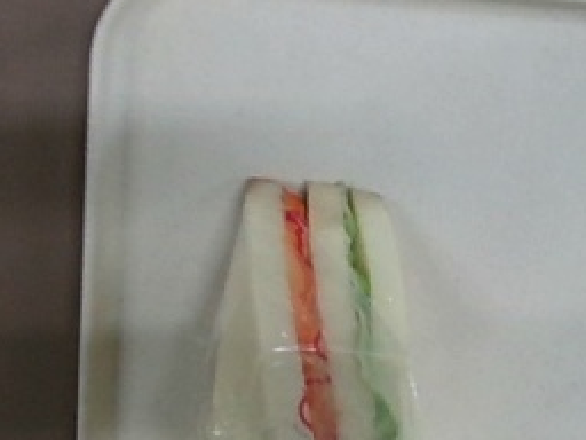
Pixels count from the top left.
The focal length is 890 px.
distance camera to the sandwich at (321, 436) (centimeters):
25
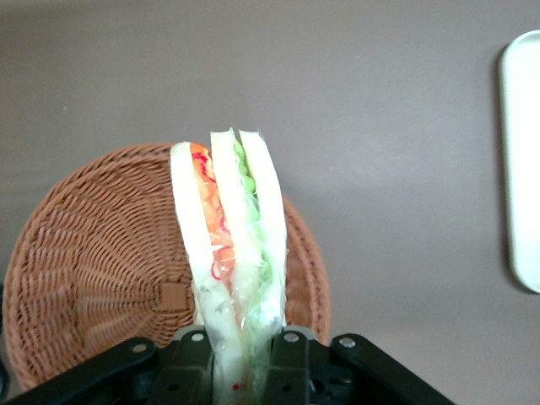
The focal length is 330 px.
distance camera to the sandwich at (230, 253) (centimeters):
14
